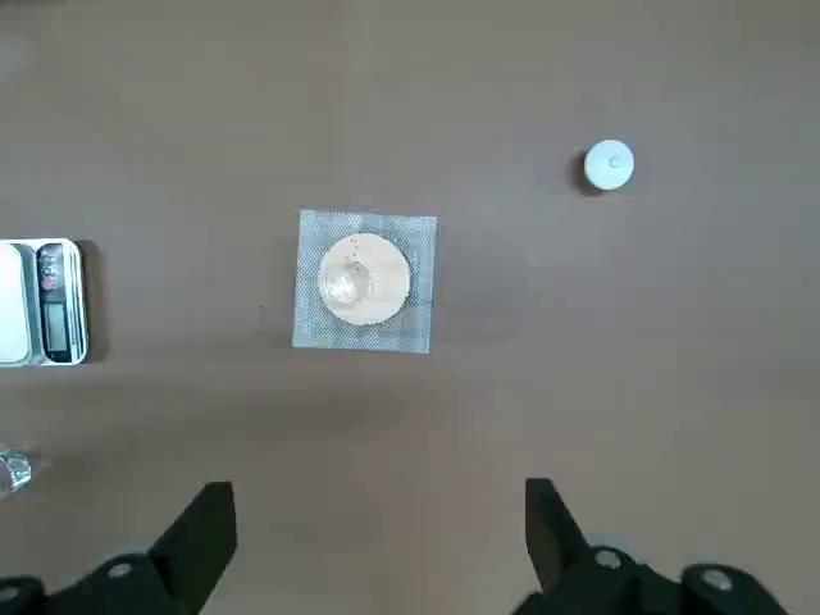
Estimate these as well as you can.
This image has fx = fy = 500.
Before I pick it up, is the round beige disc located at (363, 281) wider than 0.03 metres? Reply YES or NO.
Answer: YES
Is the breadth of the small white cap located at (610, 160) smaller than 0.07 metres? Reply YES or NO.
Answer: YES
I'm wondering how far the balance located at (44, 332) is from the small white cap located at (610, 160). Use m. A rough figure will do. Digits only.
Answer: 0.67
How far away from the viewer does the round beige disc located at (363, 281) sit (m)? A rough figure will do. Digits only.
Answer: 0.44
